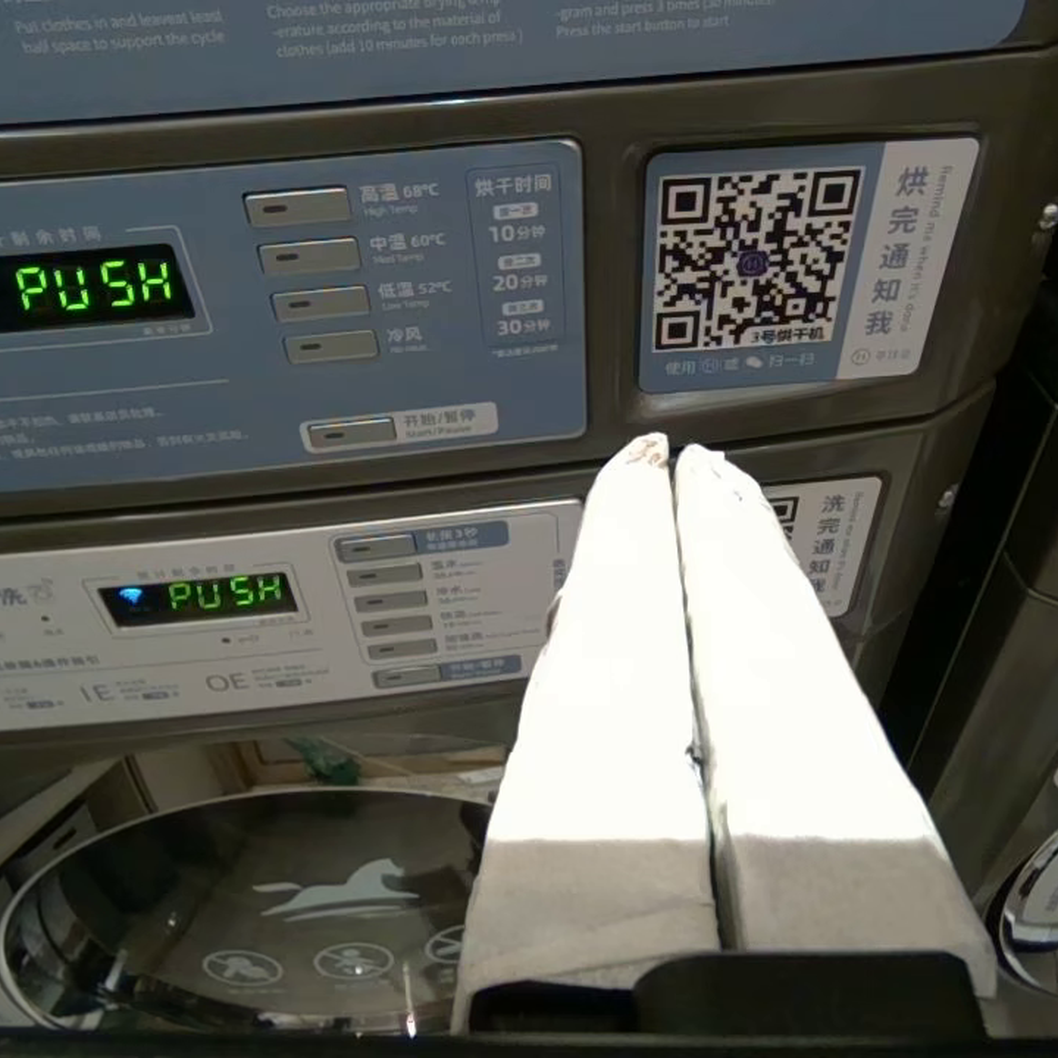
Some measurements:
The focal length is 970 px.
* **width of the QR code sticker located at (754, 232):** 64 millimeters.
